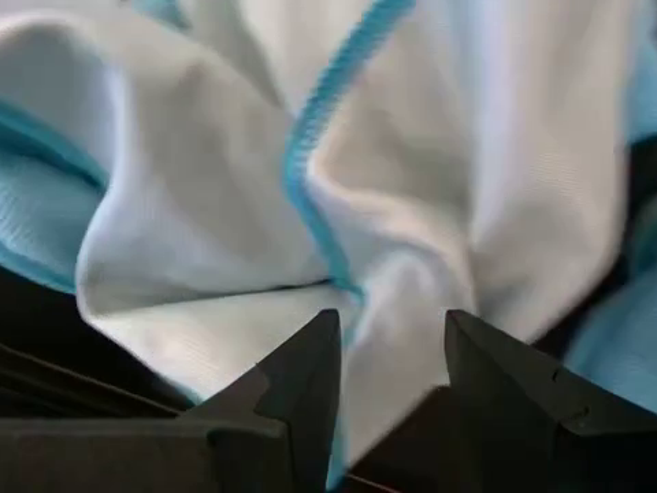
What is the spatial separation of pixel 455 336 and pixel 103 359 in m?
0.170

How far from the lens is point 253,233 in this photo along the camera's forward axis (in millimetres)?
134

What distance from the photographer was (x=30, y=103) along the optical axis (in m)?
0.109

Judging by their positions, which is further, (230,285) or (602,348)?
(602,348)

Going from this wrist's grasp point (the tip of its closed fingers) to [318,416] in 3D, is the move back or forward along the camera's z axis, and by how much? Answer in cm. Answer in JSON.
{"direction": "back", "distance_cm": 3.2}

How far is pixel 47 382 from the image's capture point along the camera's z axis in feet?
0.649

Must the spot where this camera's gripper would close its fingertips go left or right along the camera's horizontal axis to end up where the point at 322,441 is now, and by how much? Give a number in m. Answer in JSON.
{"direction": "left", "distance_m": 0.018}

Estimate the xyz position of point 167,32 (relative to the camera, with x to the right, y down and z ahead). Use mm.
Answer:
(-39, -52, 109)

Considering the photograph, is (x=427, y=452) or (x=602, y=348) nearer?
(x=602, y=348)

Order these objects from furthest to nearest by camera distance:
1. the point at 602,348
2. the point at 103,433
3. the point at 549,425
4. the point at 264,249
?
the point at 602,348, the point at 264,249, the point at 549,425, the point at 103,433

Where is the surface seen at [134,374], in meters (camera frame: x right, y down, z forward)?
(-0.088, 0.059, 0.206)

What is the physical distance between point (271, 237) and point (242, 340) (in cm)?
3.2

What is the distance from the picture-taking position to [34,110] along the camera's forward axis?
0.111 meters

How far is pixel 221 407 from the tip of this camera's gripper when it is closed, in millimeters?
56

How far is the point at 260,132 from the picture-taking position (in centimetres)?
12.0

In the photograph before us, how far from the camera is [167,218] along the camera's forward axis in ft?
0.405

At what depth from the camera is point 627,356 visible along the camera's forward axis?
0.161m

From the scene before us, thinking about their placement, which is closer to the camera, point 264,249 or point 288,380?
point 288,380

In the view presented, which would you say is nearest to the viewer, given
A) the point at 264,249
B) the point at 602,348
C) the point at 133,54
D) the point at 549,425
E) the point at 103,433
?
the point at 103,433

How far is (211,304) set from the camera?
14.3cm

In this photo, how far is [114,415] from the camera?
0.201m

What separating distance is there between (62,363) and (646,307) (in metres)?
0.247

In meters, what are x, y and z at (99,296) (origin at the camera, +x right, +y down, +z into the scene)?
(-0.072, 0.016, 0.142)

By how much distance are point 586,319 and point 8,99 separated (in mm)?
216

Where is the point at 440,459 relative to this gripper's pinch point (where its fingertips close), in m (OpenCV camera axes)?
(0.044, 0.095, 0.126)

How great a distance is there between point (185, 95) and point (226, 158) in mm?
19

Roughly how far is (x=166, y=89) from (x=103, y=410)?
0.514ft
